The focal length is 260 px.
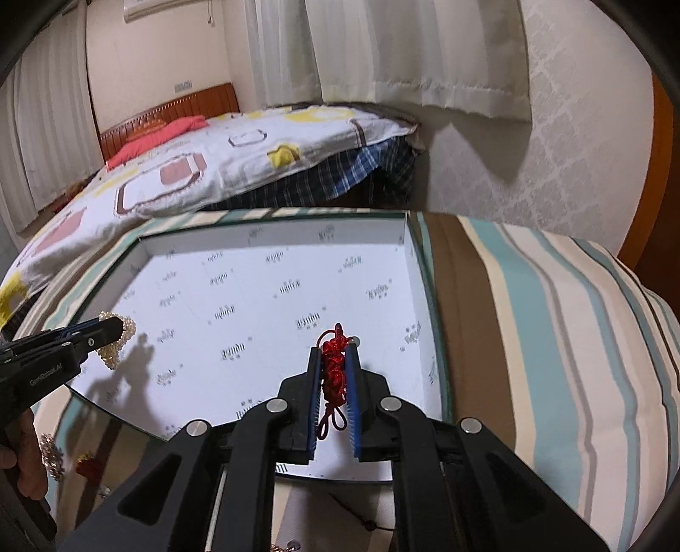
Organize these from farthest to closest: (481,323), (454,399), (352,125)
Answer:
(352,125) → (481,323) → (454,399)

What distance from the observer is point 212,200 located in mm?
535

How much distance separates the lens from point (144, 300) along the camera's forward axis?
22.6 cm

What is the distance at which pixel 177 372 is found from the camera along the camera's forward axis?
0.16m

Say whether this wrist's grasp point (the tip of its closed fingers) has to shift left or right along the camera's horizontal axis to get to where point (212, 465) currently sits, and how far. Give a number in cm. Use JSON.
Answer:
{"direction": "left", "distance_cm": 3.4}

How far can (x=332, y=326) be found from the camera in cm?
18.4

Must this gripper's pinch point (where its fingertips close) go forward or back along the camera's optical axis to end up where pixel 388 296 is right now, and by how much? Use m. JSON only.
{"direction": "forward", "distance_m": 0.070}

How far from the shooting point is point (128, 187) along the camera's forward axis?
50.5 cm

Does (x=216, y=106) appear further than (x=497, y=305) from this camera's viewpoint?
Yes

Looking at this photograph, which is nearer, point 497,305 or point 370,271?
point 497,305

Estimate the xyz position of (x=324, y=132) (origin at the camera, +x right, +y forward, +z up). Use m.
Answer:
(-0.019, 0.627, 0.443)

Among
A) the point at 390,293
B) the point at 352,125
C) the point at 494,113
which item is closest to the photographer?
the point at 390,293

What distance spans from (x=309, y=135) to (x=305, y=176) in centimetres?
11.9

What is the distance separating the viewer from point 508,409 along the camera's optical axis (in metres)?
0.12

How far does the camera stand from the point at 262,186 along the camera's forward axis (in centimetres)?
60.0

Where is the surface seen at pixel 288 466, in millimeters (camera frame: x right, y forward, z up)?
(-23, 116, -94)

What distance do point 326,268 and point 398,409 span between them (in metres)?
0.17

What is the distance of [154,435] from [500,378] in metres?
0.23

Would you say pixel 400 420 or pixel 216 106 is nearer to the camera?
pixel 400 420

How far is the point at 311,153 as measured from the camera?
0.61 meters

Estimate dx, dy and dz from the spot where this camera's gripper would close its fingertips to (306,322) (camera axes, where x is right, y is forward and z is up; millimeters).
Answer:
(-19, 60, 14)

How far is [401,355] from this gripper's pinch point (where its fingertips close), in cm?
5.5

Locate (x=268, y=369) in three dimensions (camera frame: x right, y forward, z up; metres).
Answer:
(-0.042, 0.163, -0.051)

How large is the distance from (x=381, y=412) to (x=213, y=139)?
0.90 m

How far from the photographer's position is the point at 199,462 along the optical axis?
1.93 inches

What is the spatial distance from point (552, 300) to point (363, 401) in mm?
211

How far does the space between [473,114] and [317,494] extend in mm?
833
